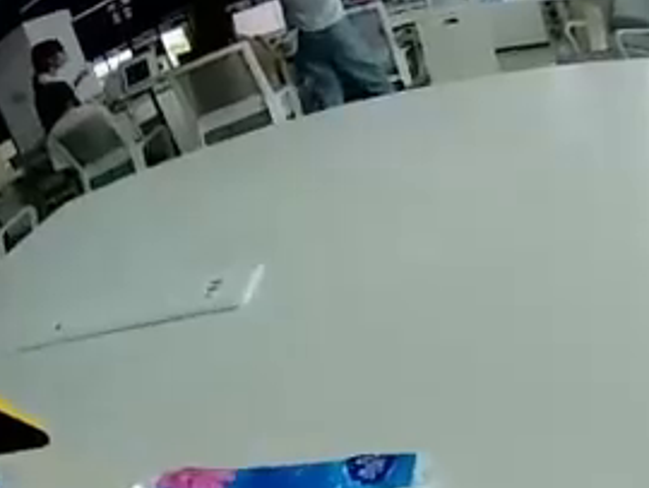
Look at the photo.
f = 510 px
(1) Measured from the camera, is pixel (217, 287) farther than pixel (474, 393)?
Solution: yes
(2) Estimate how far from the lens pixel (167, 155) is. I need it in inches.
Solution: 129.2
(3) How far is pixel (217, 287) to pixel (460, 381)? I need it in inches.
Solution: 9.3
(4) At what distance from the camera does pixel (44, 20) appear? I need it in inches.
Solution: 196.9
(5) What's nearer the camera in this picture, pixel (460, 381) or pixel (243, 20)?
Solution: pixel (460, 381)
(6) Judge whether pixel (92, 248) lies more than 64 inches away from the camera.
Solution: no
